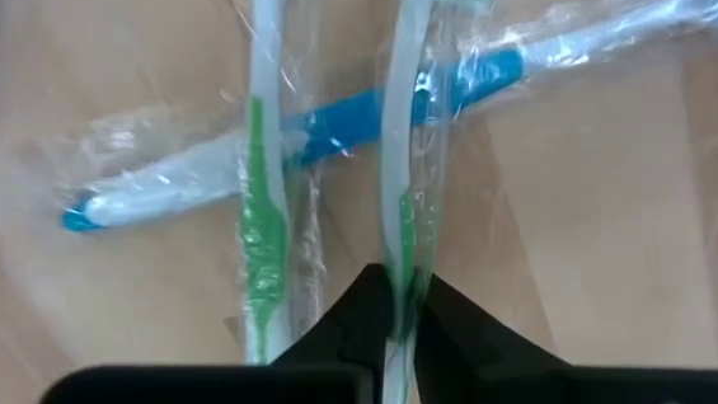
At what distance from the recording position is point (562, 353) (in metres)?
0.121

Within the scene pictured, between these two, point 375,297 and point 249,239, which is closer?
point 375,297

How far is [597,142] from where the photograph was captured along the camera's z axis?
0.100m

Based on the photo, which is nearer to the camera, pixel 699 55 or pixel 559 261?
pixel 699 55

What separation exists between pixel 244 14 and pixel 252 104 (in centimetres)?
2.0

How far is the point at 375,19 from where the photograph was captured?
9.3 cm

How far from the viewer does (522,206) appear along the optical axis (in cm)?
10.6

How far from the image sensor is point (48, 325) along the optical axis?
127 mm

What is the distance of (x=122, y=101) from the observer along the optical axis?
4.02 inches

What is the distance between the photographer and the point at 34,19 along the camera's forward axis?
9.7 centimetres

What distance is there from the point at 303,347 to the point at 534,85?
75 millimetres

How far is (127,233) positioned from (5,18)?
0.188ft

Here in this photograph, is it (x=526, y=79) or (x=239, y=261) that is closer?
(x=526, y=79)

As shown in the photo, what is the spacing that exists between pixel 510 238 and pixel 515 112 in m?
0.033

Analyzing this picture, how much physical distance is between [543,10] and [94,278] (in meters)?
0.137

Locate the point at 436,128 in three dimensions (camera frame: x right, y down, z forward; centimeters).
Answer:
(1.8, -1.7, 9.7)

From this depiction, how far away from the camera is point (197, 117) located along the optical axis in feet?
0.336

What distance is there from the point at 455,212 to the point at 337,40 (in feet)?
0.168

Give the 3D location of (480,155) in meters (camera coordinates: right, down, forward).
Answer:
(0.030, -0.011, 0.102)

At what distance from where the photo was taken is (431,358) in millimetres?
79

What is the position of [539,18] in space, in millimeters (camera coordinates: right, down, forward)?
(39, -40, 91)
